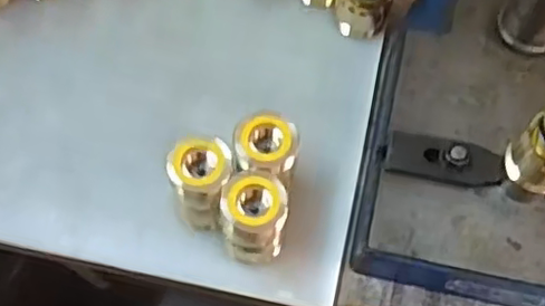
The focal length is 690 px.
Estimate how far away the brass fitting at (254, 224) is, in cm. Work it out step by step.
Opposite edges: (253, 172), (253, 265)
Real span ~ 6.0 cm
Apparent span = 265 - 172 = 93 px
Distance = focal length * real span / apparent span = 690 * 6.0 / 93 = 44.5 cm
